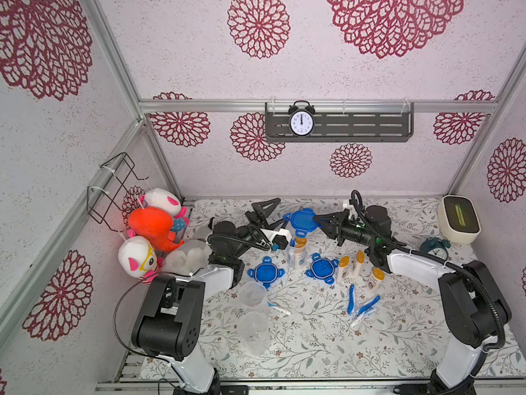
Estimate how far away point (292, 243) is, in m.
0.98
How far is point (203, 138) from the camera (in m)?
1.06
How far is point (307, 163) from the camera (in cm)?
115.7
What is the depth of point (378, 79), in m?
0.90
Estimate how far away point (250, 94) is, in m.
0.94
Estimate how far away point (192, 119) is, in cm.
100.3
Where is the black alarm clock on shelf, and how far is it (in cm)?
(302, 113), 91.0 cm
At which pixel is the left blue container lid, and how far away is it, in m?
(267, 273), 1.012 m
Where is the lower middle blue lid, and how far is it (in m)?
(323, 268), 1.020 m
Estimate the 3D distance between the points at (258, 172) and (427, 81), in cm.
68.5
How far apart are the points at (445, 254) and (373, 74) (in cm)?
64.7
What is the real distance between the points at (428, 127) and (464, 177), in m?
0.29
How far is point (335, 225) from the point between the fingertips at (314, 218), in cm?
9.9
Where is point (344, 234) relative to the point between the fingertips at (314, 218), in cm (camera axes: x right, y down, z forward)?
8.0, 4.6, -6.2
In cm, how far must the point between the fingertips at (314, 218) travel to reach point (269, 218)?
15.3
